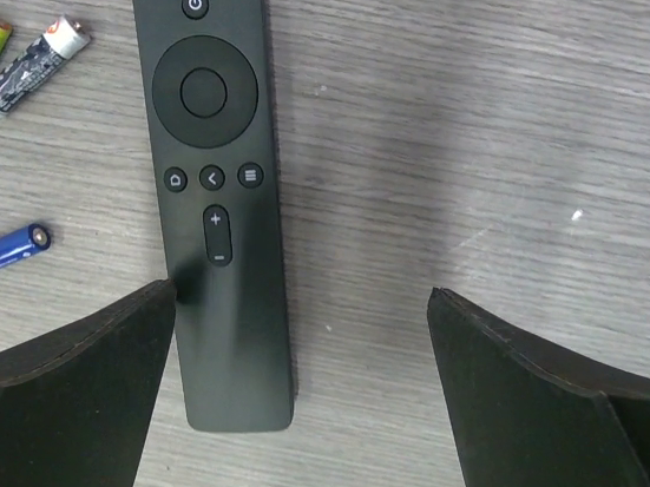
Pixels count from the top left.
I'd like the distance from the camera to pixel 120,1. (in cm) Number only.
Answer:
14.0
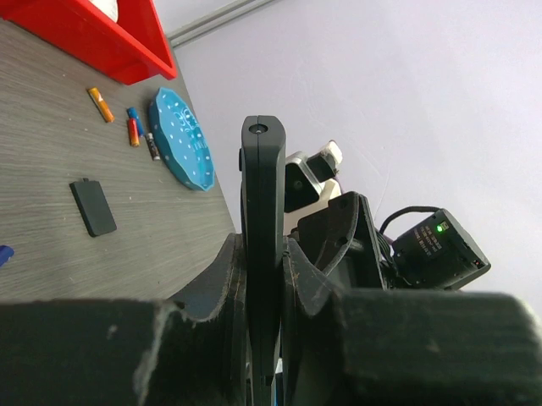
I'd like the distance from the camera to pixel 362,44. (in cm) Number only.
Answer:
76.4
